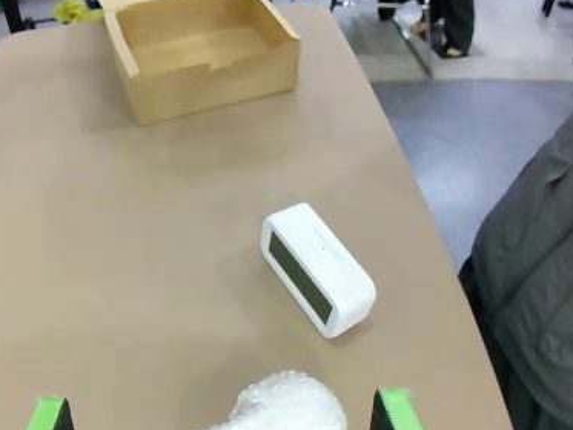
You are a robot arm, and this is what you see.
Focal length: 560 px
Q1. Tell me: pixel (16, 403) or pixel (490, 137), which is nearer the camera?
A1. pixel (16, 403)

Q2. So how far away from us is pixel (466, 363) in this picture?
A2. about 56.8 cm

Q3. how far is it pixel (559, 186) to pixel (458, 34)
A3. about 212.0 cm

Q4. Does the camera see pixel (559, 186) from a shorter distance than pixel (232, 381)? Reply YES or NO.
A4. NO

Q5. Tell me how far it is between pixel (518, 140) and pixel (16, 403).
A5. about 220.7 cm

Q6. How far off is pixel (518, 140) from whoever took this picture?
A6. about 223.4 cm

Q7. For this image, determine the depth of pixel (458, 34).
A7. about 250.8 cm

